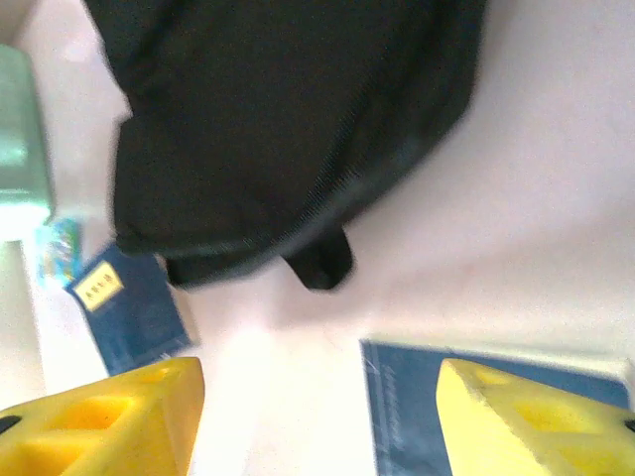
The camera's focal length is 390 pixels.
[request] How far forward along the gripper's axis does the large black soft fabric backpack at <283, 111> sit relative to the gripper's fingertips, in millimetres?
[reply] Estimated 155 millimetres.
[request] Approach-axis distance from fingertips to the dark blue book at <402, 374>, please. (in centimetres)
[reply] Still 10 centimetres.
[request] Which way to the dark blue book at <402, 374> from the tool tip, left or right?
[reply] Right, I think.
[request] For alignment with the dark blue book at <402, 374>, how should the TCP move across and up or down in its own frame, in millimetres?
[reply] Move 48 millimetres right and 98 millimetres down.
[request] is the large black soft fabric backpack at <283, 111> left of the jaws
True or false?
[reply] true
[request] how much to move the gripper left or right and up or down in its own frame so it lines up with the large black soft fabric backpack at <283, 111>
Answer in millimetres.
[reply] It's 21 millimetres left and 38 millimetres up.
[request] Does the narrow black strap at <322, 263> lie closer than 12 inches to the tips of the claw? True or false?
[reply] true
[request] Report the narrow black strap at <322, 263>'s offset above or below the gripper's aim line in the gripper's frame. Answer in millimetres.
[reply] Move the gripper 55 millimetres down.
